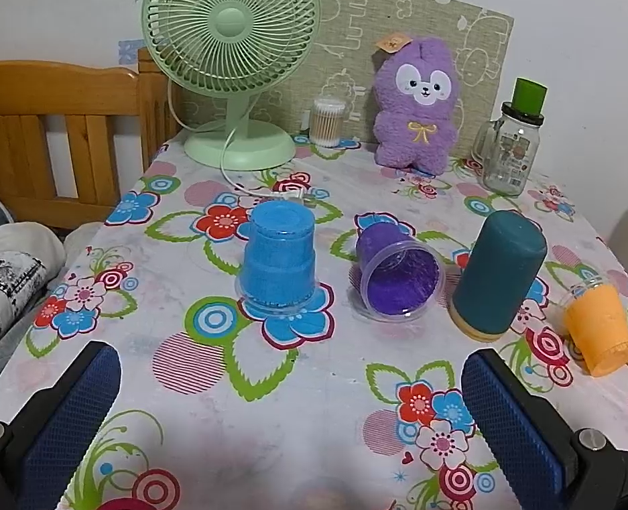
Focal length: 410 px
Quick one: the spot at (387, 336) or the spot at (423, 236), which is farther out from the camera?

The spot at (423, 236)

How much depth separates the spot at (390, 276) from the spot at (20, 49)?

17.1cm

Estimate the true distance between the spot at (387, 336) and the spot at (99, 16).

69.2cm

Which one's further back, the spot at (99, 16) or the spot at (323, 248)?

The spot at (99, 16)

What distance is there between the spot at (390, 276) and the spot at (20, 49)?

79.2cm

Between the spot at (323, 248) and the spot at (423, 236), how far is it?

13.0cm

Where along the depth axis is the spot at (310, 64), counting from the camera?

64.3cm

